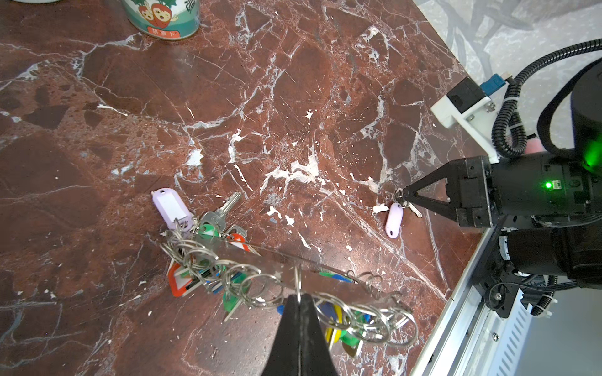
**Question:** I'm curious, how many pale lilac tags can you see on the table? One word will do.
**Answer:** Two

**Question:** Based on this photo, what's the distance between the pale lilac tag at [394, 221] and pixel [300, 230] in inches? A rough figure will do. Tell me briefly.
**Answer:** About 5 inches, straight-line.

**Question:** How far would I have to move to get from pixel [488, 347] to pixel [362, 265] in a straight line in inches? A rough figure will do. Answer in a sentence.
**Answer:** They're about 8 inches apart.

**Question:** At what distance from the camera does pixel [207, 316] appear in inches? A rough figure will do. Tell me briefly.
**Answer:** About 8 inches from the camera.

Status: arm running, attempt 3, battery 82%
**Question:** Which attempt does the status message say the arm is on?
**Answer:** The arm is on attempt 3.

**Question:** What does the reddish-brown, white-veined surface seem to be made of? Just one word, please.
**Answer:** Marble

**Question:** Which one is more in the foreground, pixel [205, 312] or the pale lilac tag at [394, 221]? Answer in a sentence.
**Answer:** Pixel [205, 312] is closer.

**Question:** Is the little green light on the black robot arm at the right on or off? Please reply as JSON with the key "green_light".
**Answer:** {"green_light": "on"}

